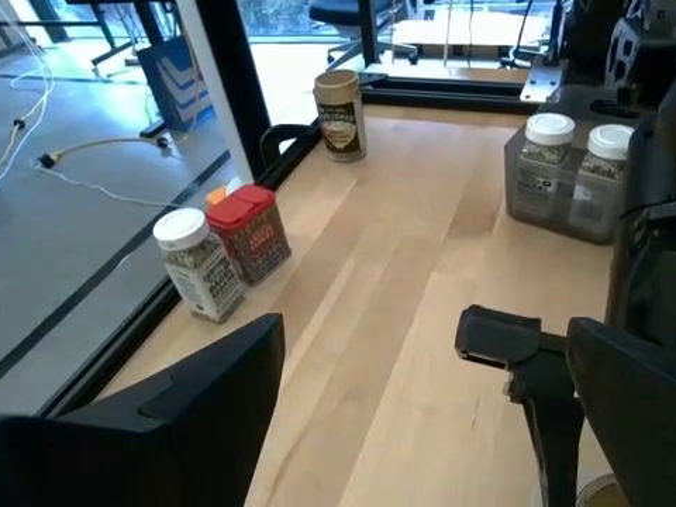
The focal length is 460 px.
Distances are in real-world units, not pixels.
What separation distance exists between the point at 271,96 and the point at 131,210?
1.177 meters

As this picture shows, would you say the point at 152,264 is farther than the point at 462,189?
Yes

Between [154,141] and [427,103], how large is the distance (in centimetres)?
249.0

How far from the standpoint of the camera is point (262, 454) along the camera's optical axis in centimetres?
34.8

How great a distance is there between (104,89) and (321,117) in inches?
141.45

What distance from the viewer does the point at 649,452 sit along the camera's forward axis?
73 mm

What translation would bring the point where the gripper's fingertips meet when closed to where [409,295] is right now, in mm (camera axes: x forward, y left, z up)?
(335, -52, -21)

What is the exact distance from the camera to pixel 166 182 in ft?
8.095

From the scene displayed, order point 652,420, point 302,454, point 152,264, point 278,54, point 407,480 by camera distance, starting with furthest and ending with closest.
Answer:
point 278,54
point 152,264
point 302,454
point 407,480
point 652,420

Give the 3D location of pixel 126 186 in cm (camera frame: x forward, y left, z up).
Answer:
(248.3, 110.8, 35.1)

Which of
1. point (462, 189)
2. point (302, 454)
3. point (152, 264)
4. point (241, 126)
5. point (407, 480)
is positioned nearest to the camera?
point (407, 480)

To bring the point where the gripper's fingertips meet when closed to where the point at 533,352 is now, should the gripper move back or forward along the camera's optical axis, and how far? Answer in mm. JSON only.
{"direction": "forward", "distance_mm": 71}

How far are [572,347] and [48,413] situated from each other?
42.4 cm

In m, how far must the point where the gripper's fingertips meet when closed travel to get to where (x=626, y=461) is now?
0.049

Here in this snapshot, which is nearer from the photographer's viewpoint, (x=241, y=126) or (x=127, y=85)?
(x=241, y=126)

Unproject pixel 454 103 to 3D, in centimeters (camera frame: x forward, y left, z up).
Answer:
(71.4, -18.5, 23.8)

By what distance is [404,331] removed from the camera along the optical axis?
0.412 m

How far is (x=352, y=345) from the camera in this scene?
40.9cm

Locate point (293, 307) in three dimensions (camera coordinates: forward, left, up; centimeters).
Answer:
(45.5, 4.3, -5.4)

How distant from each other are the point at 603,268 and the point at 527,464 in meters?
0.220

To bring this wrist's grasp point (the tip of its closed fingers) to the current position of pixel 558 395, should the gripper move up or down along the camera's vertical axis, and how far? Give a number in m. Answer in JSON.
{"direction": "down", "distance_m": 0.036}

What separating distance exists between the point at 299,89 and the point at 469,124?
2.521 meters

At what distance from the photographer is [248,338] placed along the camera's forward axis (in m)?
0.091

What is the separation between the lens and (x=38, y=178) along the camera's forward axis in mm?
2691

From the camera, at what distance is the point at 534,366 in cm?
17.9

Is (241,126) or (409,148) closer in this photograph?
(409,148)

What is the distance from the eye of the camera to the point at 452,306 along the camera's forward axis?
0.424 metres
